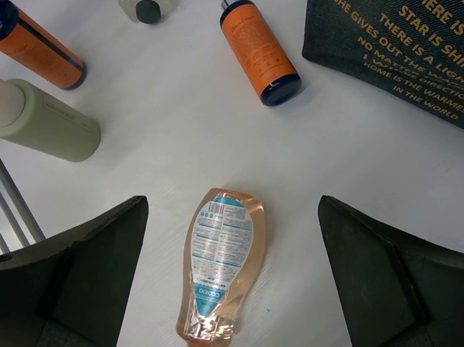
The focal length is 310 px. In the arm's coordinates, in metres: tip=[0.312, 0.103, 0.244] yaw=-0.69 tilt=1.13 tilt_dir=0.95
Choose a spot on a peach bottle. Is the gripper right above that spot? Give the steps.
Peach bottle: at (217, 277)
Going straight down, the gripper lands at: (261, 225)
Error right in the picture ≈ -0.048 m
Error up in the picture ≈ -0.054 m
Picture right, in the arm's axes = (cos(yaw), sin(yaw)) = (cos(-0.69), sin(-0.69)) = (0.771, -0.637)
Picture up, in the arm's axes = (-sin(yaw), cos(yaw)) = (0.637, 0.771)
Move = error right · picture right + error up · picture up = -0.048 · (0.771, -0.637) + (-0.054) · (0.637, 0.771) = (-0.071, -0.011) m
Goal = tip + move = (0.312, 0.103) + (-0.071, -0.011) = (0.241, 0.092) m
Length of the move = √((-0.071)² + (-0.011)²) = 0.072 m
Lined up (within 0.02 m)? 0.072 ≥ 0.02, so no
